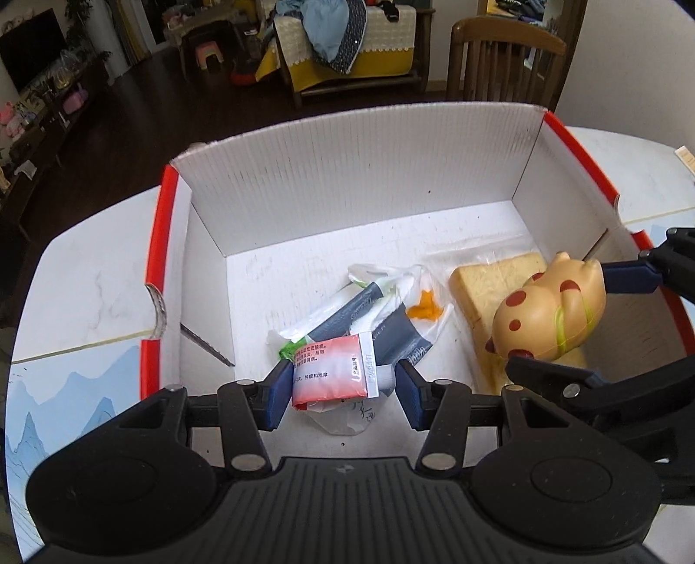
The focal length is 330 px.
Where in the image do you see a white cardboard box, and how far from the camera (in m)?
(356, 174), 0.225 m

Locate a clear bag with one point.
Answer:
[374,313]

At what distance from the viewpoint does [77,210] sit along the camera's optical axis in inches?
56.88

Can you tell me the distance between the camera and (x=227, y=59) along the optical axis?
2259 mm

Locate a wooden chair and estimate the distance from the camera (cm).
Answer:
[500,61], 73.0 cm

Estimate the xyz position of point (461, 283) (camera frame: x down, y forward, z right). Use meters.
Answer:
(-0.003, 0.220, 0.083)

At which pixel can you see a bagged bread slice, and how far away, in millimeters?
[491,282], 213 millimeters

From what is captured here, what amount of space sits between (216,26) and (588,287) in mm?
3293

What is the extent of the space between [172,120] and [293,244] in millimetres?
2194

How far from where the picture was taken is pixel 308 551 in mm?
37

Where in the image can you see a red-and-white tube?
[332, 369]

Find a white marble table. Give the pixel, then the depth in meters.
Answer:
(87,295), 0.264 meters

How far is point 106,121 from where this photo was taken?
2003 mm

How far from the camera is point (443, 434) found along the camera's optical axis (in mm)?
70

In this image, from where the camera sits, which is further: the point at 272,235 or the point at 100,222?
the point at 100,222

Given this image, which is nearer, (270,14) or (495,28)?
(495,28)

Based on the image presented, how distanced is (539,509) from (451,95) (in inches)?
38.10

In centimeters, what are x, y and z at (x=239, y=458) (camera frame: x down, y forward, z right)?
(3.7, 6.0, -2.2)

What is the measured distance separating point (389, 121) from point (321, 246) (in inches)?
4.59

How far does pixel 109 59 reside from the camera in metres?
2.394

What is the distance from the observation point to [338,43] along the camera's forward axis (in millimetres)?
1182

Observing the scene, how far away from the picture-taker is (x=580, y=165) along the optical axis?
0.170 metres

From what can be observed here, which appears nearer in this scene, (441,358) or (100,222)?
(441,358)
